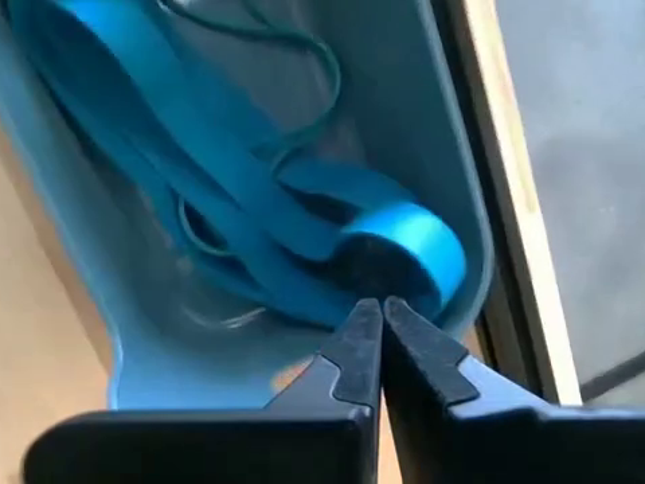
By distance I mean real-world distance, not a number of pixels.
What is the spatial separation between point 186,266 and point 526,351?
14.0cm

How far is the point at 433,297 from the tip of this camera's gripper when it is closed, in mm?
18

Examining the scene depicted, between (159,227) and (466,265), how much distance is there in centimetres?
9.9

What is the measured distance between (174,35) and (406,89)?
7.6cm

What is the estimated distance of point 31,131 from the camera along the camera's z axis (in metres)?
0.11

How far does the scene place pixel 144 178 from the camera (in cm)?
14.0

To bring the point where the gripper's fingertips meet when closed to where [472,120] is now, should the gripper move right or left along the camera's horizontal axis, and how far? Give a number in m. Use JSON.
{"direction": "right", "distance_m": 0.042}

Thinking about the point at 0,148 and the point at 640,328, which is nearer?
the point at 0,148

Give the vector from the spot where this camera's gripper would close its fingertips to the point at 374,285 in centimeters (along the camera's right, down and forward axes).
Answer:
(0.1, -0.5, 2.9)

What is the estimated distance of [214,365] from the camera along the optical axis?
0.14m

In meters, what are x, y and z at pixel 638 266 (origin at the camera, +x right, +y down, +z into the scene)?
(0.961, 0.076, 1.271)

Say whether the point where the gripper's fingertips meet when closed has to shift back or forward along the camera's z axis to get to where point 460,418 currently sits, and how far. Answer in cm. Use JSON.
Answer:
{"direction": "back", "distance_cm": 5.4}

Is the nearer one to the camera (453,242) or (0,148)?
(453,242)

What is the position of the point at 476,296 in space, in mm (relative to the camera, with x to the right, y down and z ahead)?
(42, 15, 116)

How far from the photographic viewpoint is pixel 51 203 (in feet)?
0.36

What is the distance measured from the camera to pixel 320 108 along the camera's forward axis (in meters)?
0.15

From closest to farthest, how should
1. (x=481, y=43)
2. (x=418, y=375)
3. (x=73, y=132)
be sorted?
(x=418, y=375) → (x=73, y=132) → (x=481, y=43)

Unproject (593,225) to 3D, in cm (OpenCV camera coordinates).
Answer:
(78.0, -4.8, 121.5)

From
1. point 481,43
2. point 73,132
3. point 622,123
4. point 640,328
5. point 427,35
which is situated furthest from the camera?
point 640,328

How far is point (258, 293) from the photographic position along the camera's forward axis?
0.484ft

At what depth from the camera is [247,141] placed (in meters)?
0.14

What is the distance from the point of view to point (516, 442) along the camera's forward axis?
3.9cm

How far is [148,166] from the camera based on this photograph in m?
0.14

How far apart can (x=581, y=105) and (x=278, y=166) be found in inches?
50.62

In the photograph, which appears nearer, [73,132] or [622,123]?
[73,132]

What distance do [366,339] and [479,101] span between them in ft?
0.40

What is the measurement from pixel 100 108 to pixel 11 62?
0.90 inches
